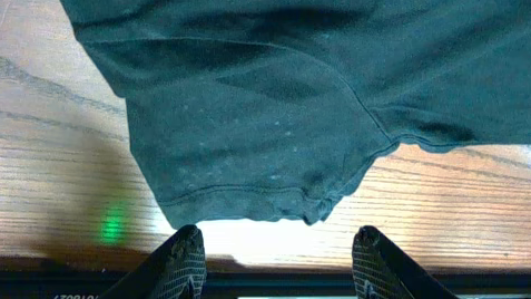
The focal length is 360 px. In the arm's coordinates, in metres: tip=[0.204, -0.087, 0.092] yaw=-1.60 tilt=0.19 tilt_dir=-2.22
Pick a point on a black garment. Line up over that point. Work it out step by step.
Black garment: at (306, 39)
Where the gripper would land: (247, 71)
Error right in the picture ≈ 0.031 m
Error up in the picture ≈ 0.016 m
Picture right, in the arm's axes = (cos(yaw), sin(yaw)) = (cos(-1.60), sin(-1.60)) = (-0.029, -1.000)
Picture up, in the arm's axes = (-sin(yaw), cos(yaw)) = (1.000, -0.029)
Move = error right × picture right + error up × picture up = 0.031 × (-0.029, -1.000) + 0.016 × (1.000, -0.029) = (0.015, -0.031) m
New position = tip + move = (0.204, -0.087) + (0.015, -0.031) = (0.219, -0.118) m
Distance to move = √(0.015² + (-0.031)²) = 0.034 m
Lined up already (within 0.02 m)? 0.034 ≥ 0.02, so no
